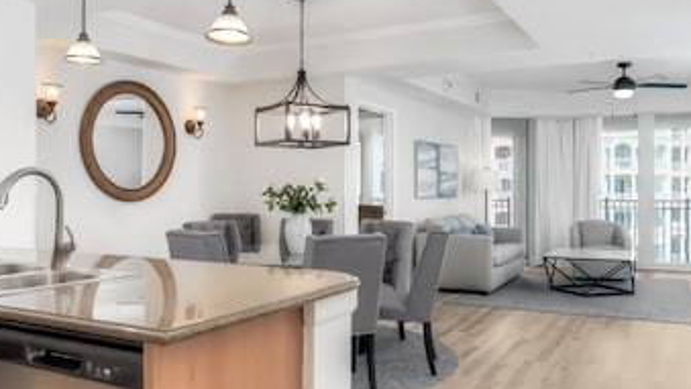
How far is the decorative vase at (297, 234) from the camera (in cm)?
465.6
